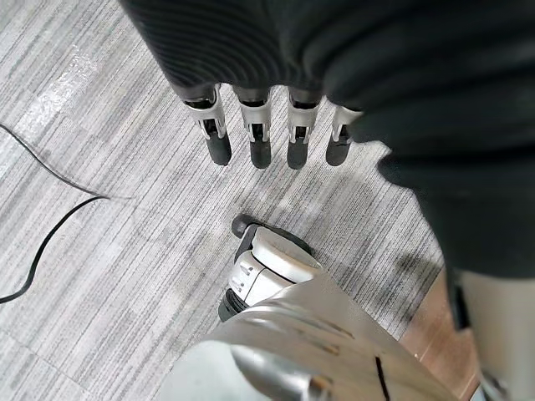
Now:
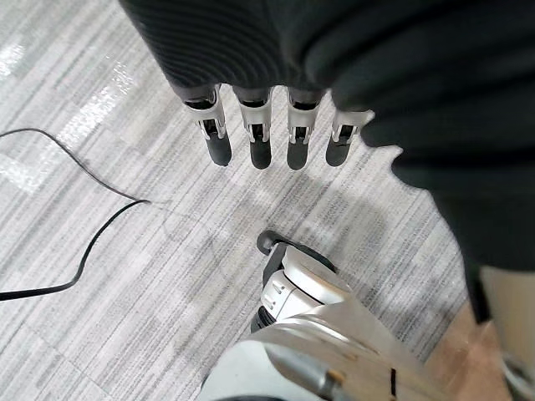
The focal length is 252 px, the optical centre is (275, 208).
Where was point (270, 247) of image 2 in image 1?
[244, 230]
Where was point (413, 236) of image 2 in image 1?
[387, 213]
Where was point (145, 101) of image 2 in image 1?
[106, 86]
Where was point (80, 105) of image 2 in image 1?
[37, 93]
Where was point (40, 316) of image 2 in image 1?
[9, 315]
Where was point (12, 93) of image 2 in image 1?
out of view
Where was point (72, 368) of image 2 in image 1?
[47, 366]
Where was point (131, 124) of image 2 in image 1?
[92, 111]
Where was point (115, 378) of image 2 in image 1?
[93, 374]
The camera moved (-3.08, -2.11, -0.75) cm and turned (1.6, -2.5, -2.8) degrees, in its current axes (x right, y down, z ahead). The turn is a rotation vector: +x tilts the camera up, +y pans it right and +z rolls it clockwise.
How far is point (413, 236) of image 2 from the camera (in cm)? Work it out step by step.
Match in image 1: (387, 213)
Lens distortion: small
With the camera's turn undone = (387, 213) rotated by (-1.6, 2.5, 2.8) degrees = (400, 226)
Parallax in x = 400 - 413 = -13 px
Pixels from centre = 400 - 275 = 125 px
Depth = (focal length * move right - pixels from centre * move ahead) / parallax = (252 * (-3.08) - 125 * (-0.75)) / (-13) = (-776.16 - (-93.75)) / (-13) = -682.41 / (-13) = 52.5 cm
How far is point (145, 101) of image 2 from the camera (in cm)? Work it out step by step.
Match in image 1: (106, 86)
Lens distortion: small
With the camera's turn undone = (106, 86) rotated by (-1.6, 2.5, 2.8) degrees = (129, 90)
Parallax in x = 129 - 145 = -16 px
Pixels from centre = 129 - 275 = -146 px
Depth = (focal length * move right - pixels from centre * move ahead) / parallax = (252 * (-3.08) - (-146) * (-0.75)) / (-16) = (-776.16 - 109.5) / (-16) = -885.66 / (-16) = 55.4 cm
